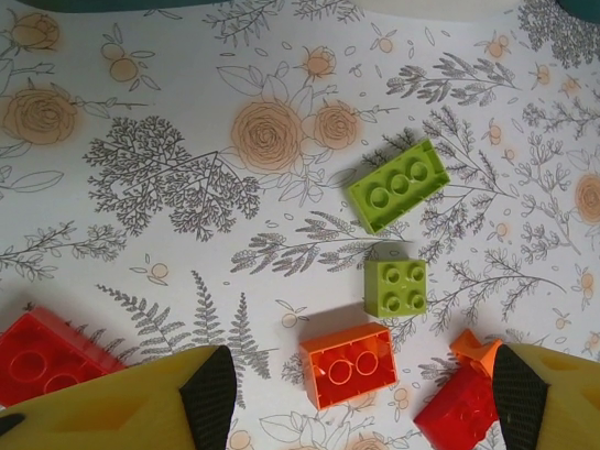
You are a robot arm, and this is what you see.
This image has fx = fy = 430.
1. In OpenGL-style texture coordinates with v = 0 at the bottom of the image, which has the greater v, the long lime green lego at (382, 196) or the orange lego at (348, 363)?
The long lime green lego.
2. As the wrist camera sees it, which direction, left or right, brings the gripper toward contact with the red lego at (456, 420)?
Right.
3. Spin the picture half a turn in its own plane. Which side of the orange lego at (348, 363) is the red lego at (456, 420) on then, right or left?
Left.
